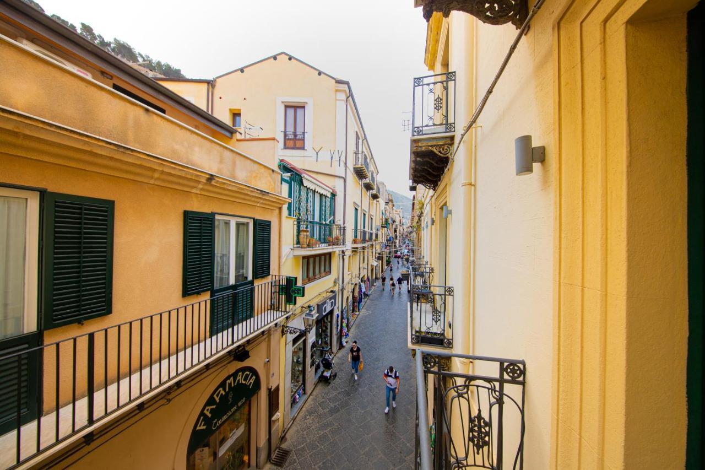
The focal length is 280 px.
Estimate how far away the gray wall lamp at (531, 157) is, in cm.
209.8
